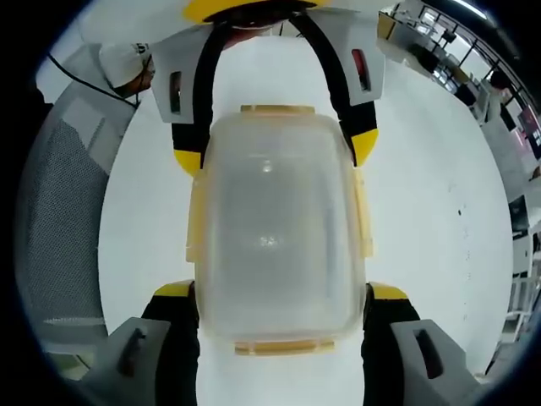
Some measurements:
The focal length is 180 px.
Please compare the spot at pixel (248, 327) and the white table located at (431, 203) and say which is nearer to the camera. The spot at pixel (248, 327)
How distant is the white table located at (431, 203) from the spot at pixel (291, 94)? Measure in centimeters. 27.0 cm
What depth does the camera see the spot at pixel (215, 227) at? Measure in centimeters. 15.7 cm
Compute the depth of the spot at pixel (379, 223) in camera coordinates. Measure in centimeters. 18.2 cm
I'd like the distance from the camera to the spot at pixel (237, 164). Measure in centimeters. 17.3 cm
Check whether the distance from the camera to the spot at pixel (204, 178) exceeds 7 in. No
